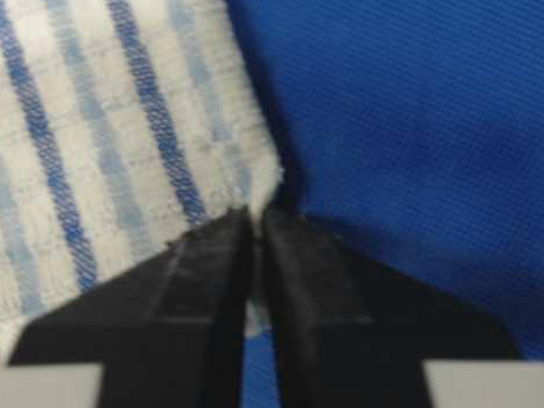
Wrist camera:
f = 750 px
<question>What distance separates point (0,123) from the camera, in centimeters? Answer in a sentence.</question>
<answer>From the lens, point (0,123) is about 15.4 cm away.</answer>
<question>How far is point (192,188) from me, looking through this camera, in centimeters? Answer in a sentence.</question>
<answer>In camera coordinates, point (192,188) has a depth of 16.8 cm.</answer>
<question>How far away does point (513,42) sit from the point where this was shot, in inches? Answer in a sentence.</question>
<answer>The z-distance from the camera to point (513,42) is 6.1 in.</answer>
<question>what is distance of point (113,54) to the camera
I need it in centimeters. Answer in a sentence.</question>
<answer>From the viewpoint of this photo, point (113,54) is 15.3 cm away.</answer>
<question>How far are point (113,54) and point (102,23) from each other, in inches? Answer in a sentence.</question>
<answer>Point (102,23) lies at a distance from point (113,54) of about 0.3 in.</answer>
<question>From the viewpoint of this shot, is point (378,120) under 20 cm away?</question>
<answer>Yes</answer>
